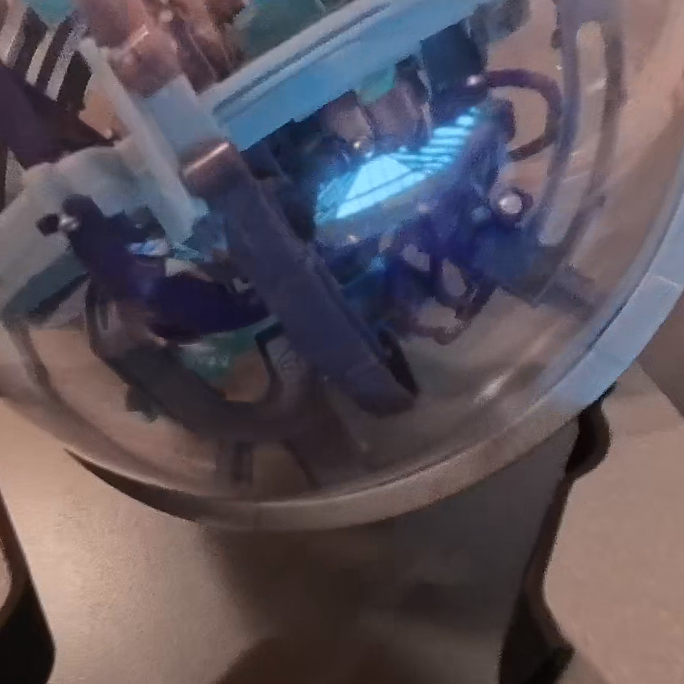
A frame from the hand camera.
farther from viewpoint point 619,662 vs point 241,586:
point 241,586
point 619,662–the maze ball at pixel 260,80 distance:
3.1 inches
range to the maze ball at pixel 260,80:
3.1 inches
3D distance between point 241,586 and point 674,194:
5.3 inches
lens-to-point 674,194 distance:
3.9 inches
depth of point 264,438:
3.8 inches
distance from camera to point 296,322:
3.5 inches
